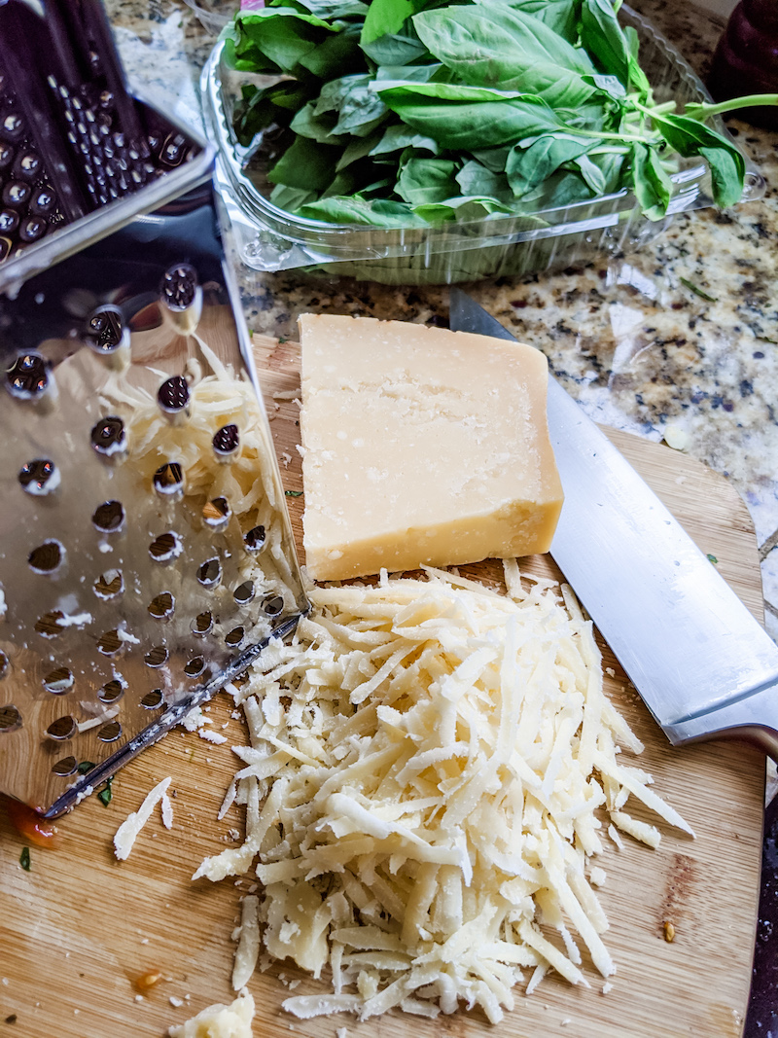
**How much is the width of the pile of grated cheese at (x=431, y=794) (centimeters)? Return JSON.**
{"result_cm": 11.6}

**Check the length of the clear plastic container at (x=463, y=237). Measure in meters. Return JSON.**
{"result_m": 0.181}

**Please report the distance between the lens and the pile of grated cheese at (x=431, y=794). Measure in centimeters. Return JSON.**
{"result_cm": 26.8}

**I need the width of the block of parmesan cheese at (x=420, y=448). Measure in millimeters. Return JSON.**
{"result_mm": 83}

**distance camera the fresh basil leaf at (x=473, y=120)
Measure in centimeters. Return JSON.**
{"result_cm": 34.8}

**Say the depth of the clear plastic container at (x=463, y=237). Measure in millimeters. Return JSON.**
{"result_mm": 360}

